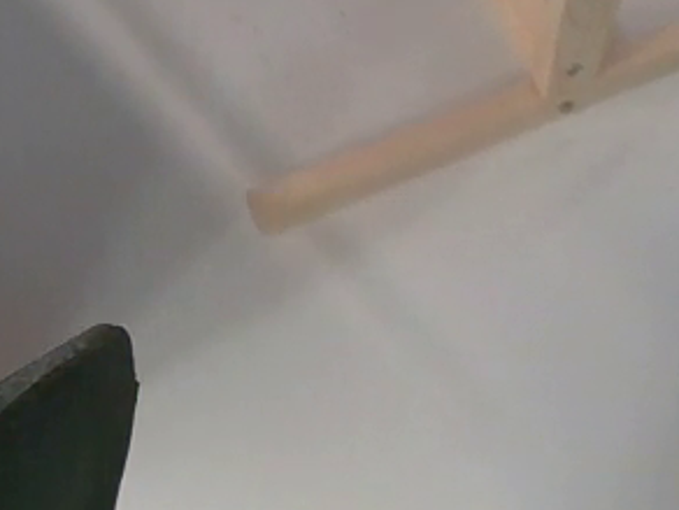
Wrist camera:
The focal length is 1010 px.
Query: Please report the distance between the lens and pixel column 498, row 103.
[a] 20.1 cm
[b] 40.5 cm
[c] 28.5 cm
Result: [b]
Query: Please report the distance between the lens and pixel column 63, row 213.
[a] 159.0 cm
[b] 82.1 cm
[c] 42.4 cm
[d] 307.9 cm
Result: [c]
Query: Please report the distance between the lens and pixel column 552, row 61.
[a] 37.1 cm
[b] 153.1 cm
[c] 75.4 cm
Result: [a]
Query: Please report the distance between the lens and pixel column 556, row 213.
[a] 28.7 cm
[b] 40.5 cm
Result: [b]
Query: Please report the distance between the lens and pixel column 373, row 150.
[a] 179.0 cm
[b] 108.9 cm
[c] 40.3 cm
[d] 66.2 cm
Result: [c]
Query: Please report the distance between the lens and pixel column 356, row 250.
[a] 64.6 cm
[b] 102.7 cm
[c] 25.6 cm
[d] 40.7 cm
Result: [d]
